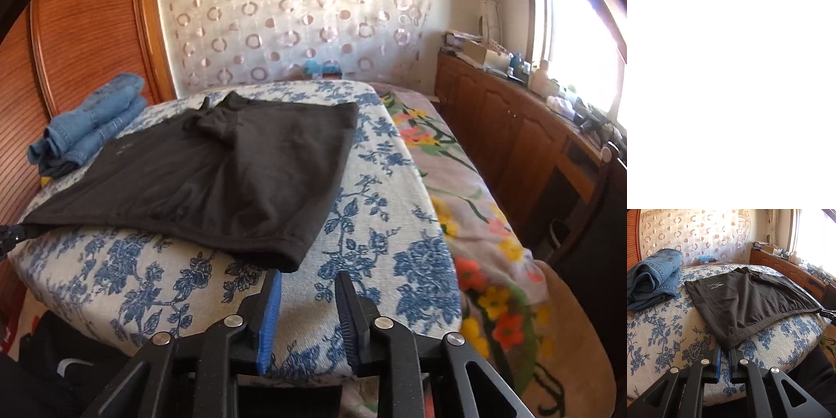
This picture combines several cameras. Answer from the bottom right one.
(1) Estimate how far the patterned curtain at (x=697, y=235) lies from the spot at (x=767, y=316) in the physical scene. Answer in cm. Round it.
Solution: about 208 centimeters
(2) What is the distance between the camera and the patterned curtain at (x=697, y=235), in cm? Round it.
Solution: about 142 centimeters
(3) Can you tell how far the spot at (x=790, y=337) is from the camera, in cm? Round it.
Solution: about 17 centimeters
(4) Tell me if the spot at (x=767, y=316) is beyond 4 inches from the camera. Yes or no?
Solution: yes
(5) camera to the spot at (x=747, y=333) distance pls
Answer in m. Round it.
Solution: about 0.15 meters
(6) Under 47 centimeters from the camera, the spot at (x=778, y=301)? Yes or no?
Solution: yes
